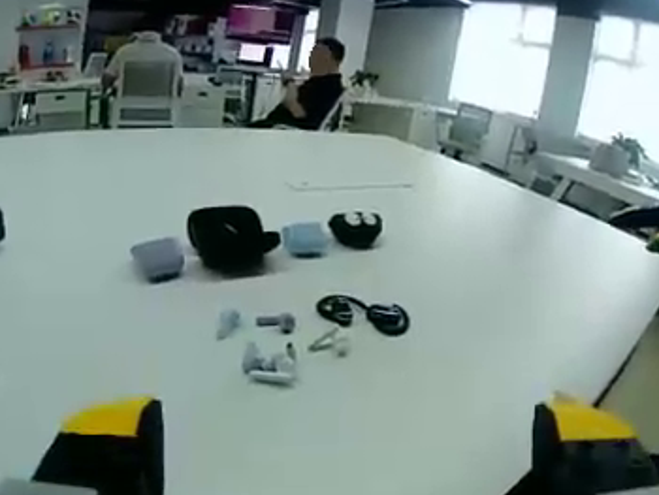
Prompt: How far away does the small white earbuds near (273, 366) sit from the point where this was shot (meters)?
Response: 0.285 m

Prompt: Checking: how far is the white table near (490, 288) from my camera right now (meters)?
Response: 0.465 m

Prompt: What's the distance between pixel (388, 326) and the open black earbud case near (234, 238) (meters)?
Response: 0.190 m

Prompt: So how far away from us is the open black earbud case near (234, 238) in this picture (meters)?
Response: 0.425 m

